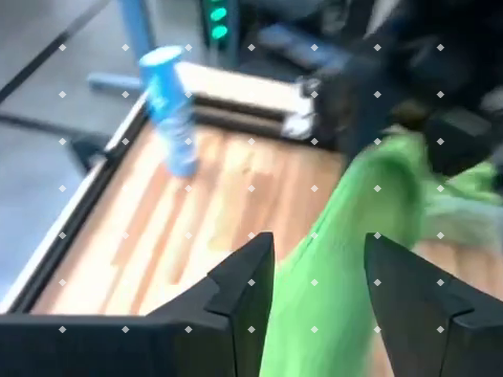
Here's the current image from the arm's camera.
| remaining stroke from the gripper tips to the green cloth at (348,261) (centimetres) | 3 |
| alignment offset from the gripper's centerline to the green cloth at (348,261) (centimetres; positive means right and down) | 1, 2 |
